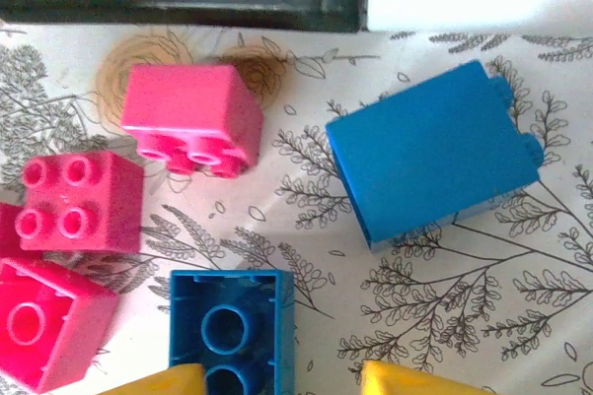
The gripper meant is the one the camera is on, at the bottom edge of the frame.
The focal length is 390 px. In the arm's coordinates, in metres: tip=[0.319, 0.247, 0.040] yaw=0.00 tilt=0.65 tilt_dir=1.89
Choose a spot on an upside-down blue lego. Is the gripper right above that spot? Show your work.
Upside-down blue lego: at (233, 360)
Where the gripper would land: (295, 373)
Offset right in the picture ≈ -0.017 m
Offset up in the picture ≈ 0.004 m
Picture right, in the arm's axes = (cos(yaw), sin(yaw)) = (cos(0.00), sin(0.00)) = (1.000, 0.000)
Picture up, in the arm's axes = (-sin(yaw), cos(yaw)) = (0.000, 1.000)
Move = offset right * picture right + offset up * picture up = -0.017 * (1.000, 0.000) + 0.004 * (0.000, 1.000) = (-0.017, 0.004) m
Target = tip + move = (0.319, 0.247) + (-0.017, 0.004) = (0.302, 0.251) m
Distance to move = sqrt((-0.017)^2 + 0.004^2) = 0.017 m
Lined up (within 0.02 m)? 0.017 < 0.02, so yes
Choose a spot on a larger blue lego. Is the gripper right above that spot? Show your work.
Larger blue lego: at (435, 152)
Where the gripper would land: (295, 373)
Offset right in the picture ≈ 0.038 m
Offset up in the picture ≈ 0.052 m
Picture right, in the arm's axes = (cos(yaw), sin(yaw)) = (cos(0.00), sin(0.00)) = (1.000, 0.000)
Picture up, in the arm's axes = (-sin(yaw), cos(yaw)) = (0.000, 1.000)
Move = offset right * picture right + offset up * picture up = 0.038 * (1.000, 0.000) + 0.052 * (0.000, 1.000) = (0.038, 0.052) m
Target = tip + move = (0.319, 0.247) + (0.038, 0.052) = (0.357, 0.299) m
Distance to move = sqrt(0.038^2 + 0.052^2) = 0.064 m
Lined up (within 0.02 m)? 0.064 >= 0.02, so no
